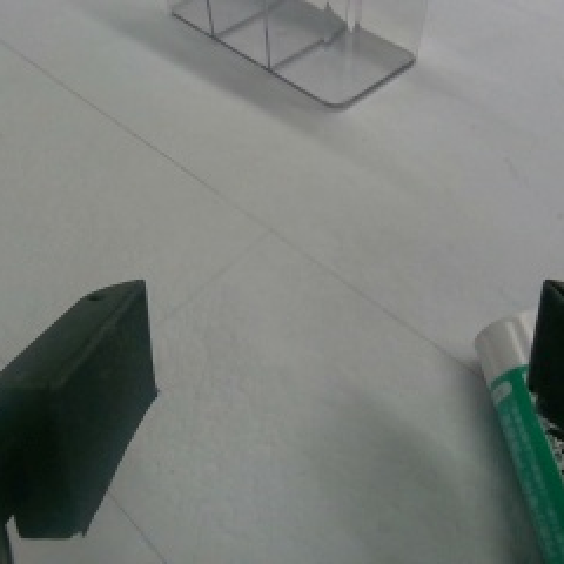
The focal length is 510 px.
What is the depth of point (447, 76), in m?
0.236
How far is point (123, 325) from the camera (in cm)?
8.4
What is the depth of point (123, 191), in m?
0.198
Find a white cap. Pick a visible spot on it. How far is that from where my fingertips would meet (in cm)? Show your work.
Where the fingertips would meet: at (335, 311), depth ≈ 11.2 cm
White cap: at (506, 337), depth ≈ 13.1 cm
Ahead = object depth - fingertip depth = 13.1 - 11.2 = 1.9 cm
Right of the fingertips ≈ 4.6 cm
Down from the fingertips ≈ 0.8 cm
Total distance = √(ahead² + right² + down²) = √(1.9² + 4.6² + 0.8²) = 5.0 cm
